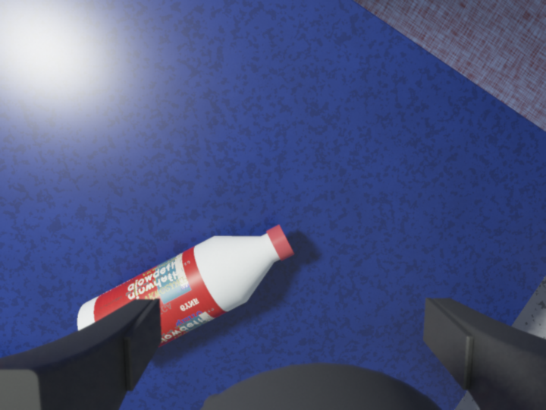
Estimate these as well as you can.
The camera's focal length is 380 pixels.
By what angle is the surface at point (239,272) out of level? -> 28°
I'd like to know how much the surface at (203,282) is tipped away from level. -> 16°
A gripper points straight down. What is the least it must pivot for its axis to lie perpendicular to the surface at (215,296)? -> 11°
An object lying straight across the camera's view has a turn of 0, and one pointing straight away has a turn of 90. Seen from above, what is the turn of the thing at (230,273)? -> 27°
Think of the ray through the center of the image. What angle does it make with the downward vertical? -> 11°
